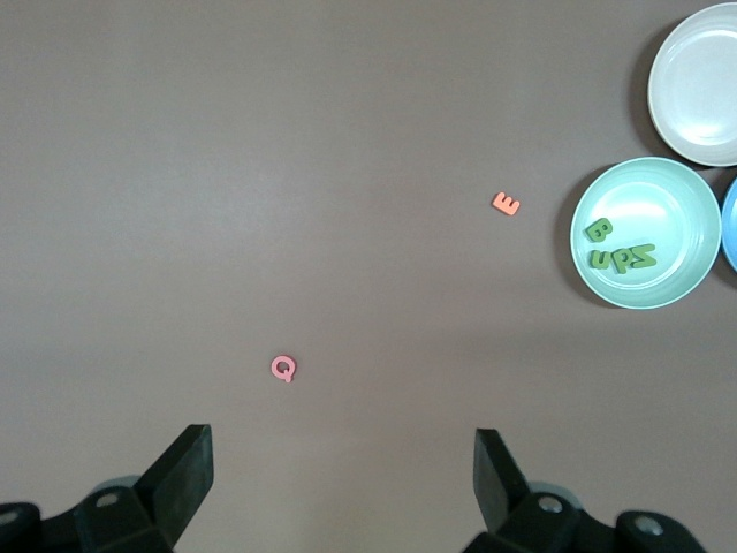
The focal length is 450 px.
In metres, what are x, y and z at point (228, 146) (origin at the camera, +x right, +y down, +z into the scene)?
(-0.193, -0.180, 0.597)

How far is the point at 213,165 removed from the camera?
600 millimetres

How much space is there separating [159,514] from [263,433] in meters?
0.559

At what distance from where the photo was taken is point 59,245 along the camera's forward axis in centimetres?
61.2

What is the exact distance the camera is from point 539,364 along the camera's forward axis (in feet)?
2.061

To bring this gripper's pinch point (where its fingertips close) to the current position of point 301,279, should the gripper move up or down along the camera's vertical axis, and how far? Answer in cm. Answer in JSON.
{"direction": "up", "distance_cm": 6.5}

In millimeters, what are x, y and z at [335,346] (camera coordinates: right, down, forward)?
(-51, 91, 626)

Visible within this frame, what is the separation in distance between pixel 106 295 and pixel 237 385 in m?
0.222

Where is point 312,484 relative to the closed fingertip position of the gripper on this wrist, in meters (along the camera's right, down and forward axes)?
(-0.076, 0.234, 0.485)

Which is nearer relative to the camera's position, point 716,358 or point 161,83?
point 161,83

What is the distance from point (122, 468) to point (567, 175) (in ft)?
2.477

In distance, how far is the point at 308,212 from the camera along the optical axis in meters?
0.606

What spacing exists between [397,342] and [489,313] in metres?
0.134

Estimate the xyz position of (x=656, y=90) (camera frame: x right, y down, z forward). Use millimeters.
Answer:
(370, -248, 574)

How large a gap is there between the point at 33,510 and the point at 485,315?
57.1 centimetres

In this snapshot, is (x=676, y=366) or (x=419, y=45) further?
(x=676, y=366)

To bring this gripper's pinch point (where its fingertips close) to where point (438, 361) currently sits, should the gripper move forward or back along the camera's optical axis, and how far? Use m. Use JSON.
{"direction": "forward", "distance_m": 0.464}

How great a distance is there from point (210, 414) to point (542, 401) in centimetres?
47.7

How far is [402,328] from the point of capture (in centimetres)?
62.3

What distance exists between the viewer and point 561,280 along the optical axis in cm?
61.5

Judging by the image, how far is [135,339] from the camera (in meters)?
0.626

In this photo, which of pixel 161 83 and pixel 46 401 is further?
pixel 46 401

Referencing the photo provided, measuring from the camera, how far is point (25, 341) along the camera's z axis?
0.627 metres

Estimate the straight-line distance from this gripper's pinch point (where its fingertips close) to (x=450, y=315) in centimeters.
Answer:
47.2

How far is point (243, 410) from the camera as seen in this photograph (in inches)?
25.10
